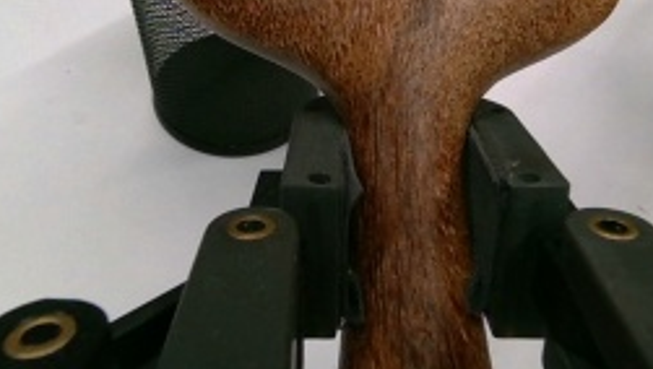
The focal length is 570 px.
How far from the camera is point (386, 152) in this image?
0.284 ft

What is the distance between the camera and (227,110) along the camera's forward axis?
0.824ft

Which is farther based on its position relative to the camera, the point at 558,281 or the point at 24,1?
the point at 24,1

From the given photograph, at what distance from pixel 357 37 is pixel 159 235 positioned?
0.18m

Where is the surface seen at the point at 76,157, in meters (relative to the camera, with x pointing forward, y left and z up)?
(0.267, 0.115, 0.013)

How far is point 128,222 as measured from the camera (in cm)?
25.0

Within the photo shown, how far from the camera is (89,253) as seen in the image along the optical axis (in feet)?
0.79

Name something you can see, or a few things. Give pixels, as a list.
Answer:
- black mesh cup (188,53)

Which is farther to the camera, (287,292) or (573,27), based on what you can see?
(573,27)

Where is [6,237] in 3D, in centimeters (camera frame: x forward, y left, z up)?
(24.2, 13.1, -2.1)

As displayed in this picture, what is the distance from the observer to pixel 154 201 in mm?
256

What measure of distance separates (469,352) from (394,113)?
0.04 m

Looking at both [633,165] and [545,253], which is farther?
[633,165]

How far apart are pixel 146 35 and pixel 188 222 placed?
8.1 cm

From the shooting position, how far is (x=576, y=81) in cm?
31.5

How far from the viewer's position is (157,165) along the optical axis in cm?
26.7

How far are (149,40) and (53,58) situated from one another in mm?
100

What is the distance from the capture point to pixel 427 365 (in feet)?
0.27
